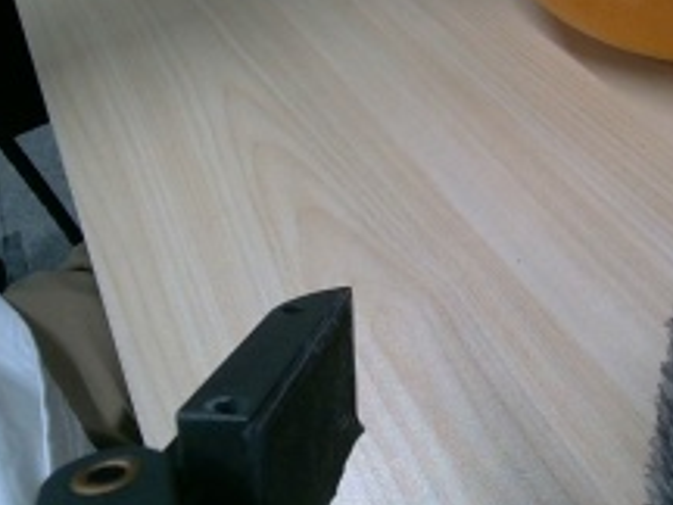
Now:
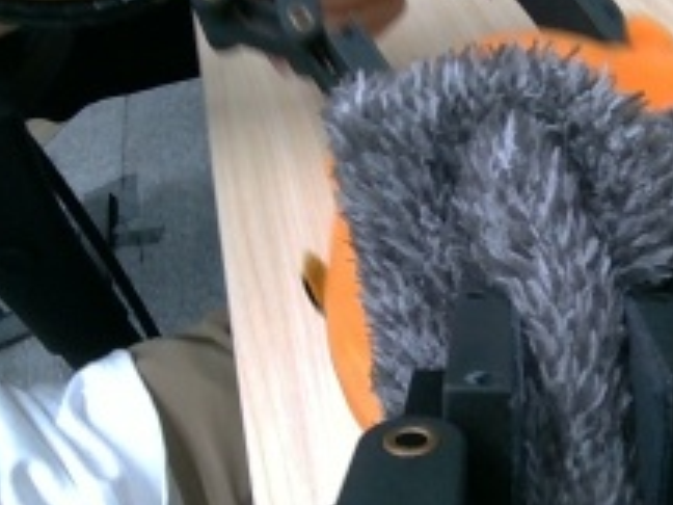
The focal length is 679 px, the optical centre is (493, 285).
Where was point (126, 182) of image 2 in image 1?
[9, 241]
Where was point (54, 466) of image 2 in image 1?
out of view
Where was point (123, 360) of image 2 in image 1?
out of view
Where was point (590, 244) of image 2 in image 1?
out of view
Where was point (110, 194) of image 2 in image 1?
out of view
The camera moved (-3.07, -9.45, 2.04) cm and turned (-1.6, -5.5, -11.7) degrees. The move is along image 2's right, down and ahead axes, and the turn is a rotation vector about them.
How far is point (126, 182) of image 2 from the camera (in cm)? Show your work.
Match in image 1: (9, 241)
Lens distortion: small
With the camera's turn undone = (9, 241) rotated by (1.6, 5.5, 11.7) degrees = (119, 140)
Parallax in y = 140 - 182 = -42 px
Pixels from centre = 140 - 285 = -145 px
Depth = (focal length * move down - pixels from centre * move ahead) / parallax = (679 * (-9.45) - (-145) * 2.04) / (-42) = (-6416.55 - (-295.8)) / (-42) = -6120.75 / (-42) = 145.7 cm
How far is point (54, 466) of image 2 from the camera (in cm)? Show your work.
Match in image 1: out of view, so can't triangulate
Depth ~ 29.7 cm
